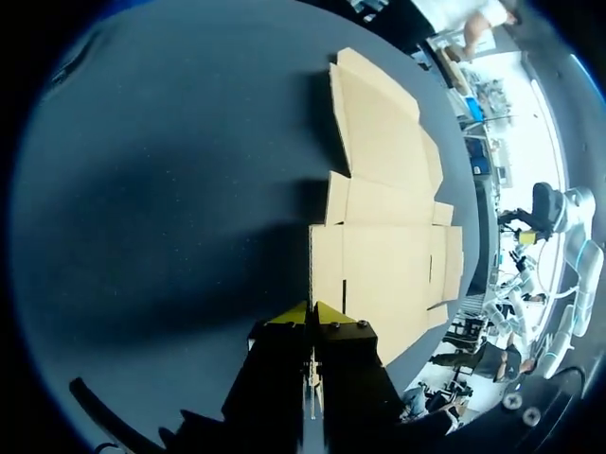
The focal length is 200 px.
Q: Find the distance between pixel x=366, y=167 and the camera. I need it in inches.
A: 7.1 in
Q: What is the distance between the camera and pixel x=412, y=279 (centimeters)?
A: 21.9 cm
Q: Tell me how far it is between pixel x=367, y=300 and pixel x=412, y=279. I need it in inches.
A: 3.4 in
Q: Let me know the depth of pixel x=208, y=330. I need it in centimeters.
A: 10.8 cm
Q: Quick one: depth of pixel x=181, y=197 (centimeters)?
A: 10.0 cm
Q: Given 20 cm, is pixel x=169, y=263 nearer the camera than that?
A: yes
